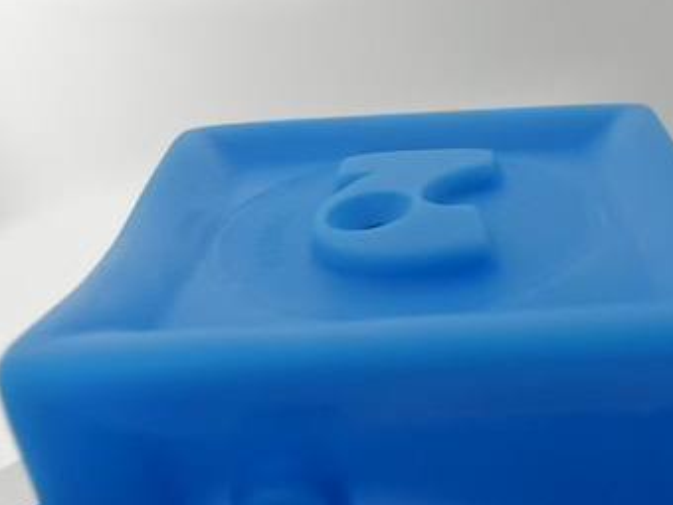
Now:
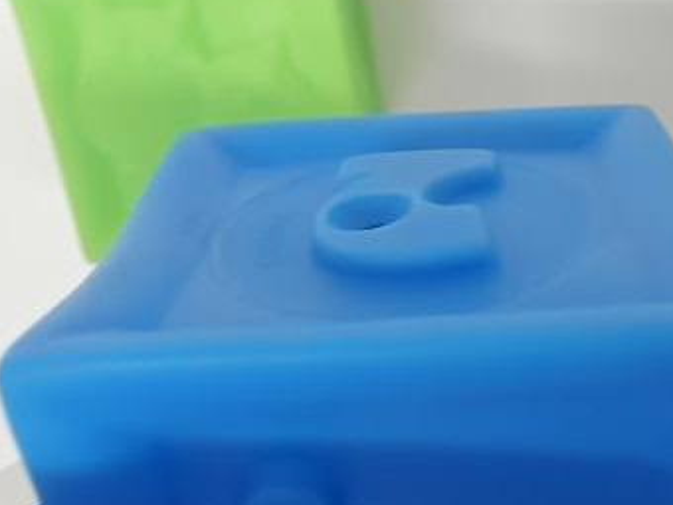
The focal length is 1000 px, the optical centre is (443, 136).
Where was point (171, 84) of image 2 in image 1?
out of view
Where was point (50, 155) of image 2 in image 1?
out of view
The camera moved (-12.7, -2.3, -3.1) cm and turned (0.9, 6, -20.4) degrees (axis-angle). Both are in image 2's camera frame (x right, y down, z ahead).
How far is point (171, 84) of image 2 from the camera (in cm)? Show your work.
Match in image 1: out of view, so can't triangulate
Depth ≈ 18.1 cm
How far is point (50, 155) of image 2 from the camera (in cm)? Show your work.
Match in image 1: out of view, so can't triangulate
Depth ≈ 23.9 cm
